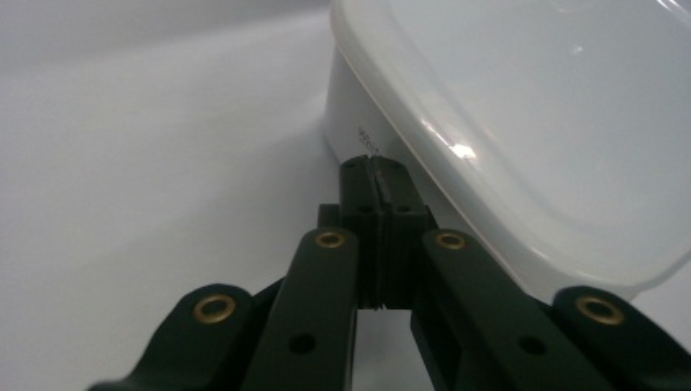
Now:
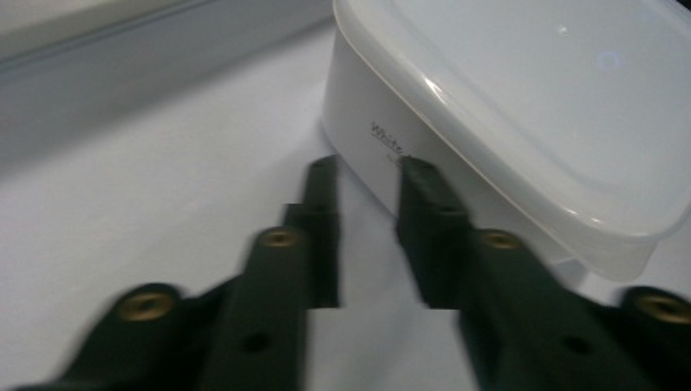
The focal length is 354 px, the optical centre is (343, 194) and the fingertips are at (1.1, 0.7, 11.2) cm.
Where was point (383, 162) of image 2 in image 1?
[654, 18]
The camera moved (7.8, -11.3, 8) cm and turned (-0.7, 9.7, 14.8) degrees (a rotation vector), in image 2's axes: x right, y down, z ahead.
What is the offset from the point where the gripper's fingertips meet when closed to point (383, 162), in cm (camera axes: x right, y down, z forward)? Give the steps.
In image 1: (654, 18)
Lens distortion: small
Without the rotation = (654, 18) rotated by (0.7, -9.7, -14.8) degrees = (516, -27)
Disparity in y = -27 − 162 = -189 px
Pixels from centre = -27 − 194 = -221 px
Depth = (focal length × move down − pixels from centre × move ahead) ÷ disparity = (354 × (-11.3) − (-221) × 8) ÷ (-189) = (-4000.2 − (-1768)) ÷ (-189) = -2232.2 ÷ (-189) = 11.8 cm
Right of the camera = (x − centre x) × depth ÷ focal length = (383 − 343) × 11.8 ÷ 354 = 1.3 cm
Down from the camera = (y − centre y) × depth ÷ focal length = (162 − 194) × 11.8 ÷ 354 = -1.1 cm
Offset = (right, down, depth) − fingertips = (1.3, -1.1, 11.8) − (1.1, 0.7, 11.2) = (0.2, -1.8, 0.6) cm
Would closing now pinch that exact spot? maybe
